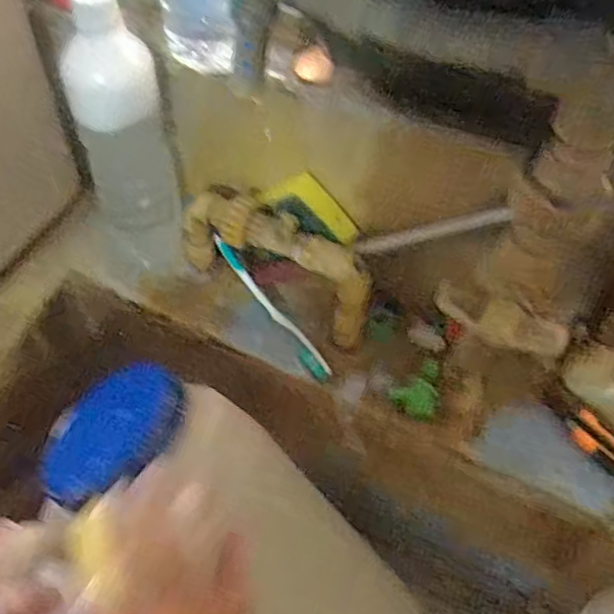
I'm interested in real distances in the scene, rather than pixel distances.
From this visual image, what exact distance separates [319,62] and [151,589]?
15.54 inches

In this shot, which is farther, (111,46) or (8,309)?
(8,309)

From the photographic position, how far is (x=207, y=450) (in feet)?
1.351

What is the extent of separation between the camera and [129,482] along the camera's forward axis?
37.5 cm

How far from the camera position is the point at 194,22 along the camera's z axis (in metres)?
0.476

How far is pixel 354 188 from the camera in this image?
52.3cm

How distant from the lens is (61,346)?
61.3cm

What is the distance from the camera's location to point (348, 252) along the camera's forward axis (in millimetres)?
523

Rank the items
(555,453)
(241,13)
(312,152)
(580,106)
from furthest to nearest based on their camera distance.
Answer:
(555,453) → (312,152) → (241,13) → (580,106)

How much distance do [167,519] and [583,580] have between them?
1.656 ft

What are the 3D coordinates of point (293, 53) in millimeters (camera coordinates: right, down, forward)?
(-11, -203, 485)

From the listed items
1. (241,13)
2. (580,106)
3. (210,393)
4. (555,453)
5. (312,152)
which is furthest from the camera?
(555,453)

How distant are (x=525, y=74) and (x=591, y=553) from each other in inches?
22.10

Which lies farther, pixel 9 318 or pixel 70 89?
pixel 9 318

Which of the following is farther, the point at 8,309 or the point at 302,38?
the point at 8,309

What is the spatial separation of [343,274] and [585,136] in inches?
9.83

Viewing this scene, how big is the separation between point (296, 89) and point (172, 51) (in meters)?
0.112

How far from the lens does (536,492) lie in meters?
0.655

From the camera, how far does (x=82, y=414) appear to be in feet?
1.449

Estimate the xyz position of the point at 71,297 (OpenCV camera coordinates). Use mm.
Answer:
(-242, -10, 607)

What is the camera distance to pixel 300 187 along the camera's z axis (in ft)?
1.734

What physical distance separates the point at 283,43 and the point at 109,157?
0.736ft

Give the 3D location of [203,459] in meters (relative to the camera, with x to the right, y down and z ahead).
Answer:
(-0.070, 0.103, 0.404)
